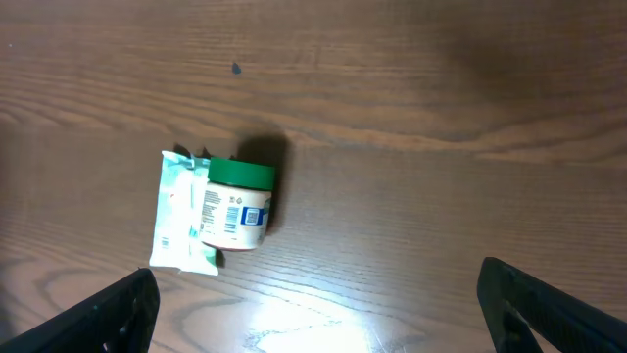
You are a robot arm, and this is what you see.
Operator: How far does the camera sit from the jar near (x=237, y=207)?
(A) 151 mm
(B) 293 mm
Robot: (B)
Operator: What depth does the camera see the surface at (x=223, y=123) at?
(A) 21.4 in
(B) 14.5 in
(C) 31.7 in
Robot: (B)
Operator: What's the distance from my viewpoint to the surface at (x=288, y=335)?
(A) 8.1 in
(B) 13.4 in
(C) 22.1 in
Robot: (B)
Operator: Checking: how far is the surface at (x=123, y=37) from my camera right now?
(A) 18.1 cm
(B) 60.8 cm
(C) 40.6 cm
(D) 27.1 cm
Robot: (C)
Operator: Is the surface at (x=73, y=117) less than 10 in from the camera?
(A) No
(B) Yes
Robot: (A)
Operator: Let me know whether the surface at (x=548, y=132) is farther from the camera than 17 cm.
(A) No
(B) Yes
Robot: (B)
